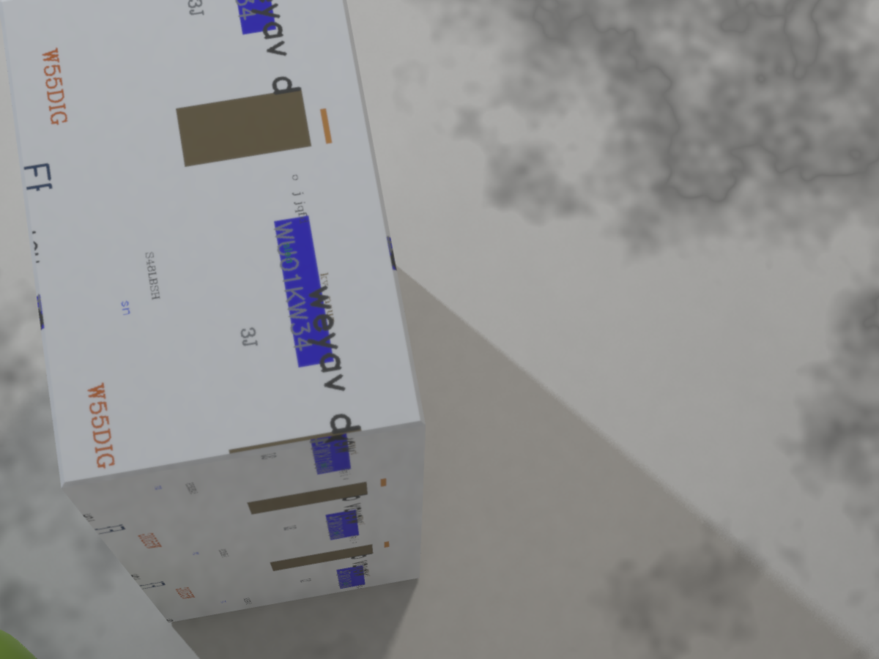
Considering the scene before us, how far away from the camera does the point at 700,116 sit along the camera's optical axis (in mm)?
536

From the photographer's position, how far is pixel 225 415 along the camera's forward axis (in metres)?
0.34

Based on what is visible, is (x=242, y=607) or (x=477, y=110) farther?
(x=477, y=110)

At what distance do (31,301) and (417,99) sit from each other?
118 millimetres

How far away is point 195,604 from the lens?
474mm

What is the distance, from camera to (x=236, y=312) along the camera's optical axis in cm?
34.8

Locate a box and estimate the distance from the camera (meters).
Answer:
(217, 296), 0.349 meters

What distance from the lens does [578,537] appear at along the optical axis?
50.1cm

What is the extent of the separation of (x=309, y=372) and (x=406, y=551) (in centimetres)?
12.2

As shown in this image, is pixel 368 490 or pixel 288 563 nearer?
pixel 368 490

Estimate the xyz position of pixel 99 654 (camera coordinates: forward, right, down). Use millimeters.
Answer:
(490, -86, 82)

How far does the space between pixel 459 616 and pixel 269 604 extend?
48 millimetres

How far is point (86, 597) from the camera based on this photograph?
1.621 feet

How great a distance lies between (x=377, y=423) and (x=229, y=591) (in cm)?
13.7

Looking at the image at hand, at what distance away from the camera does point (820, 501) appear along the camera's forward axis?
19.86 inches

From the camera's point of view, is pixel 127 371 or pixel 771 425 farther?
pixel 771 425

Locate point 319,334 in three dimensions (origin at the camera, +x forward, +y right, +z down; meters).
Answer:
(0.347, -0.022, 0.001)

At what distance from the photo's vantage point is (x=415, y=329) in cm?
51.6
